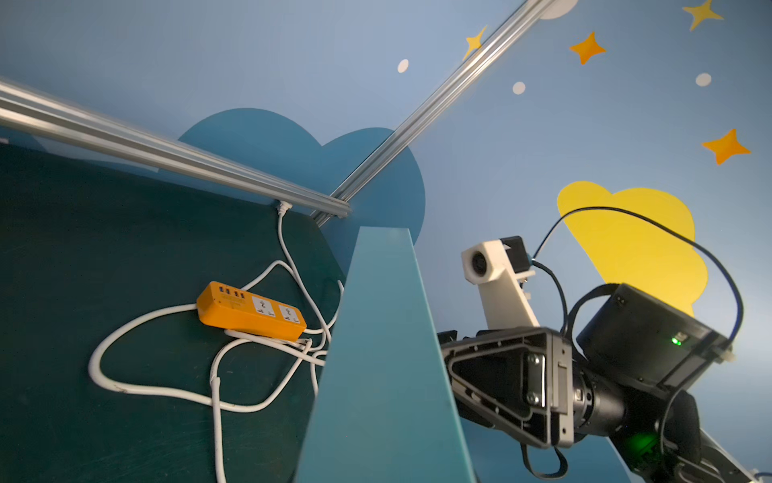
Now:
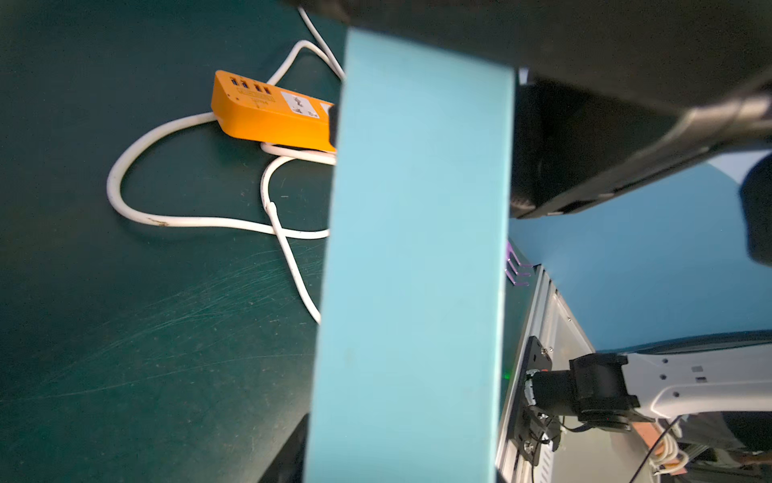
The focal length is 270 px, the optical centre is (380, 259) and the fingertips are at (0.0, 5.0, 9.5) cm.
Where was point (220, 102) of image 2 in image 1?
[205, 300]
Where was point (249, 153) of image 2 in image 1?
[213, 335]
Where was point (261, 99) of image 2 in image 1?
[236, 302]
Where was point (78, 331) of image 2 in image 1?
out of view
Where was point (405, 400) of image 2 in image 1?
out of view
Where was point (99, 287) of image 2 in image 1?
[37, 445]
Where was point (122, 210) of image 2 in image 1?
[96, 377]
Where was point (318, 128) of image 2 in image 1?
[273, 323]
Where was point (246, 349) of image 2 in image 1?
out of view
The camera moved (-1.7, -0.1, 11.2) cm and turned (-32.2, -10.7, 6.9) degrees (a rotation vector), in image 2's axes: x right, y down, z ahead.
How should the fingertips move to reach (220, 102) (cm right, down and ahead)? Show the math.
Match in image 1: (205, 300)
Lens distortion: small, but non-square pixels can throw off triangulation
Depth by eye ≈ 23.1 cm
Right of the camera ≈ -13.7 cm
Down from the camera ≈ -12.6 cm
Offset = (right, down, depth) - fingertips = (-13.7, -12.6, 23.1) - (0.0, 5.0, 9.5) = (-13.7, -17.6, 13.6) cm
Between the fingers? no
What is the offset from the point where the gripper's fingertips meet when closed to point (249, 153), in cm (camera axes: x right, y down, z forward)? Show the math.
Match in image 1: (213, 335)
Lens distortion: small, but non-square pixels can throw off triangulation
Depth by eye ≈ 27.2 cm
Right of the camera ≈ -13.2 cm
Down from the camera ≈ -10.0 cm
Offset = (right, down, depth) - fingertips = (-13.2, -10.0, 27.2) - (0.0, 5.0, 9.5) = (-13.2, -15.0, 17.7) cm
Between the fingers? no
